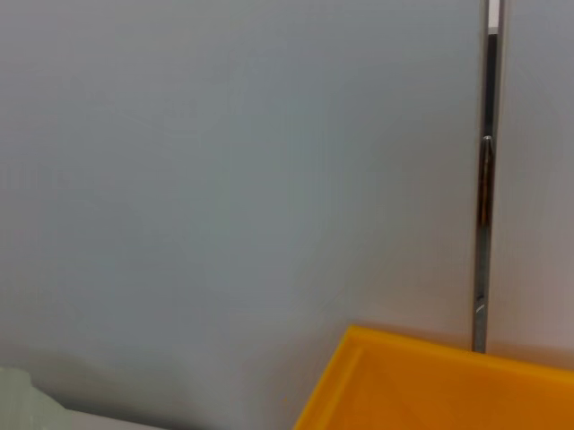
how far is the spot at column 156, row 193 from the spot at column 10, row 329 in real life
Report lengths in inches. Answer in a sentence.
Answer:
The Euclidean distance from the spot at column 10, row 329 to the spot at column 156, row 193 measures 8.1 inches.
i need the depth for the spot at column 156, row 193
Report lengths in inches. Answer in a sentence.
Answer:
The range from the camera to the spot at column 156, row 193 is 12.0 inches.
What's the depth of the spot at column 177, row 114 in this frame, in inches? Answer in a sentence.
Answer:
Relative to the camera, the spot at column 177, row 114 sits at a depth of 10.8 inches.
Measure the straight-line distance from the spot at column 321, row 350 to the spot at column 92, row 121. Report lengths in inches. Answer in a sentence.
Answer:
The vector from the spot at column 321, row 350 to the spot at column 92, row 121 has a length of 7.1 inches.
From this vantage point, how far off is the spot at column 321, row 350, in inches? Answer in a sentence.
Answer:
From the lens, the spot at column 321, row 350 is about 12.5 inches away.
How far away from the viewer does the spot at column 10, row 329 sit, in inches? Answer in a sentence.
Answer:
The range from the camera to the spot at column 10, row 329 is 16.5 inches.
